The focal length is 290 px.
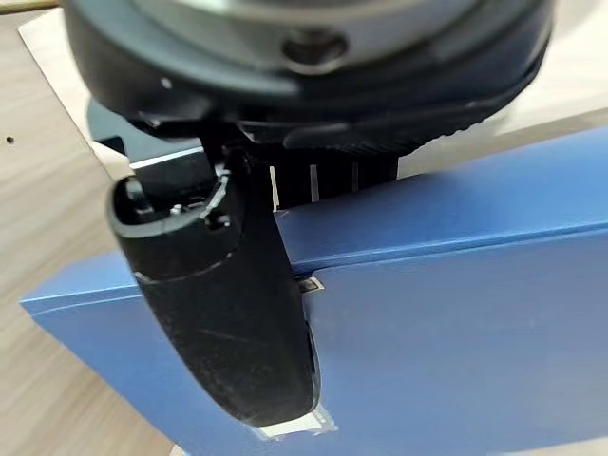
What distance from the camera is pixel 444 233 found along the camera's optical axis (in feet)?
0.266

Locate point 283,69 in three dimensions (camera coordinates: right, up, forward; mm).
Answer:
(-3, 28, 48)

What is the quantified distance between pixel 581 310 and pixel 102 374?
18.9 centimetres

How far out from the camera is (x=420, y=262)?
8.2cm

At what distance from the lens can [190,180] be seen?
0.191 ft

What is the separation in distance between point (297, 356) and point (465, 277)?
2.06 inches

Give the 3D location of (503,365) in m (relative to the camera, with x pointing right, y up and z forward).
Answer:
(0.076, -0.048, 0.108)

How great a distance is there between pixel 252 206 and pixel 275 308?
2.5 cm

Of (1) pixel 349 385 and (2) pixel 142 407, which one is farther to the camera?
(2) pixel 142 407

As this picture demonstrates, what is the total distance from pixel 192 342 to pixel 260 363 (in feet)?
0.059

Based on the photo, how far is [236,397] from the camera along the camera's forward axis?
0.081m

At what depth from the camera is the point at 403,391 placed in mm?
124

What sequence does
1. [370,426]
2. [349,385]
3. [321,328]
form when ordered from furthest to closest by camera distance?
[370,426] > [349,385] > [321,328]

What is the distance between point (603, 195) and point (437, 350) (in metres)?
0.066

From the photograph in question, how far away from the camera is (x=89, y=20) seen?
0.043 metres

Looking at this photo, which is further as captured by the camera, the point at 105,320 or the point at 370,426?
the point at 370,426

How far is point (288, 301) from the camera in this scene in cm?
7.4

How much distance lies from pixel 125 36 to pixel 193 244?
0.034 meters

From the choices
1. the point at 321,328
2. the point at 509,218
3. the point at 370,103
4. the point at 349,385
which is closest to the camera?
the point at 370,103

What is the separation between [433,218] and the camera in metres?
0.086

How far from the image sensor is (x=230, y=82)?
4.9 cm

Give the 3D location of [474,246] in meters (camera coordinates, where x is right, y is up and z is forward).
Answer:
(0.048, -0.002, 0.079)

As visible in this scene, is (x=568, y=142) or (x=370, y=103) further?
(x=568, y=142)
